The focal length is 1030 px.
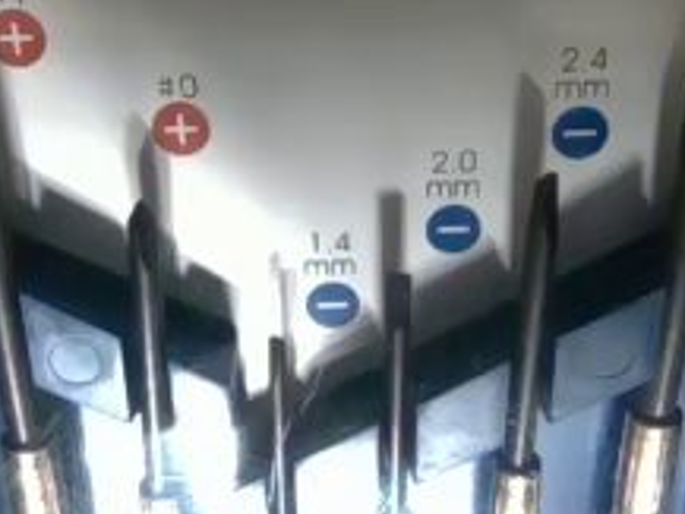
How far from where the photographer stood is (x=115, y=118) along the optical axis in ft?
0.25

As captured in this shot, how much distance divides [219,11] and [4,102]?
17mm

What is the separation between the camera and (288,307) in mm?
82

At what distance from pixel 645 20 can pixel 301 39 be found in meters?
0.03

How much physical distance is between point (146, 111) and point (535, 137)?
2.9 centimetres

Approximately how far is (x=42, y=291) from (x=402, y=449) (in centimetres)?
3.2

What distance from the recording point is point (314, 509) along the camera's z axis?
90 millimetres

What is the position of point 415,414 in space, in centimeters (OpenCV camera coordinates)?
(0.6, 1.3, 8.5)

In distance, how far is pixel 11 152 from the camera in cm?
7.7

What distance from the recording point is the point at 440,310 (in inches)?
3.24

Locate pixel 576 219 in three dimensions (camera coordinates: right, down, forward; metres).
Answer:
(0.018, -0.003, 0.079)

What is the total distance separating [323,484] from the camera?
0.290 feet

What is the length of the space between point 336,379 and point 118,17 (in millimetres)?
34

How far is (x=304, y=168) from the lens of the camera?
77 millimetres

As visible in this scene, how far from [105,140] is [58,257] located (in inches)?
0.42

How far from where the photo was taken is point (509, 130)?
0.08 meters

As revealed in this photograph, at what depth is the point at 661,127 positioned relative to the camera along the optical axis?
7.6 centimetres

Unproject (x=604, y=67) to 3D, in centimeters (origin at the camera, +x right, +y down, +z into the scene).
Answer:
(1.9, -1.4, 7.5)
